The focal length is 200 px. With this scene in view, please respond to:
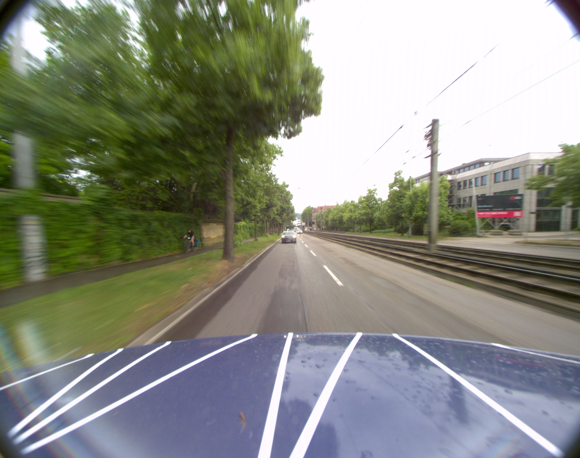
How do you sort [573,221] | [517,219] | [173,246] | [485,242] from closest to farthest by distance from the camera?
[173,246], [485,242], [517,219], [573,221]

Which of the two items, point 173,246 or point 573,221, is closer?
point 173,246

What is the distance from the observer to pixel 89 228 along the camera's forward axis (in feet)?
24.6

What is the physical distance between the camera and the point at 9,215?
18.0ft

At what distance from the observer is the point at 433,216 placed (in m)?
11.1

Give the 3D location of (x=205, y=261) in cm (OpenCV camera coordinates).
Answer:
(-387, 136, 920)

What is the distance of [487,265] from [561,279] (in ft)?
7.23

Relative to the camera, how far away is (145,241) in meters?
10.3

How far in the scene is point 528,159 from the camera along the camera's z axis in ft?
95.8

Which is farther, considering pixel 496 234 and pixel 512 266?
pixel 496 234

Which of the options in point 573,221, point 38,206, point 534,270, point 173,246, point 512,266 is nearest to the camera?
point 38,206

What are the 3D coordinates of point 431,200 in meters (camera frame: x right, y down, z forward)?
(7.80, -1.70, 11.33)

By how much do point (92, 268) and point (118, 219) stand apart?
7.51 ft

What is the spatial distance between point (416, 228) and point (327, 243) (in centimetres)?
2722

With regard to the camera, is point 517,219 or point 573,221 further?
point 573,221

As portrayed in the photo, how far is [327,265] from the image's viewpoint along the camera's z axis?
8.99m

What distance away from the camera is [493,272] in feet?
22.8

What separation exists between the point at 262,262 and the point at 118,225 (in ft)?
21.6

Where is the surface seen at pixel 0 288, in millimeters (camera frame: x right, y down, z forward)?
(-7508, 1482, 5254)

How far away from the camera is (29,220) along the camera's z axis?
5.70m

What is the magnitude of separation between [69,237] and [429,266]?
1317cm

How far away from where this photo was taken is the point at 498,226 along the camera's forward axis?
27940 mm

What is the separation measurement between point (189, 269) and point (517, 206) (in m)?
38.7
